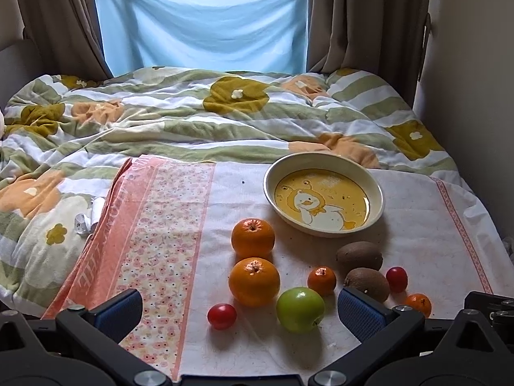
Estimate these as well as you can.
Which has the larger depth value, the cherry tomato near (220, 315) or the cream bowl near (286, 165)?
The cream bowl.

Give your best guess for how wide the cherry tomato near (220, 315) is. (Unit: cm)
Around 3.4 centimetres.

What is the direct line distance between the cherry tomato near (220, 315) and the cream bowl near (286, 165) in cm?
Around 30.3 centimetres.

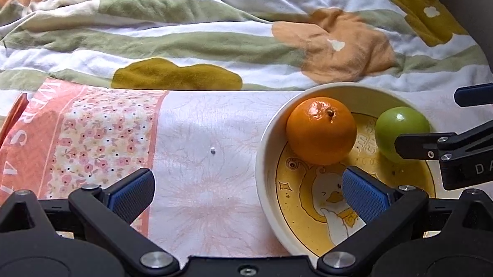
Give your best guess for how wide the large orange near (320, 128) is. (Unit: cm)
Around 6.0 centimetres.

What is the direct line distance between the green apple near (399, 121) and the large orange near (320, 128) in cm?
Around 7.7 centimetres.

